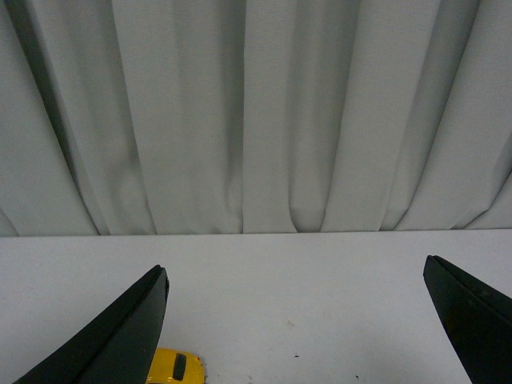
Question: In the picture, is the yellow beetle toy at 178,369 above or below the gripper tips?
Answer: below

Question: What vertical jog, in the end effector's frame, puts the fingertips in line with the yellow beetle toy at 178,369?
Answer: down 22.8 cm

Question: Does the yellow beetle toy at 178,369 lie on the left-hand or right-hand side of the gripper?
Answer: left

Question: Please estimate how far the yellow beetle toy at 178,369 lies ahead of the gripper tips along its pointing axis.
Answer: 10.4 cm

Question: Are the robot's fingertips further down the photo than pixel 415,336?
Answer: no

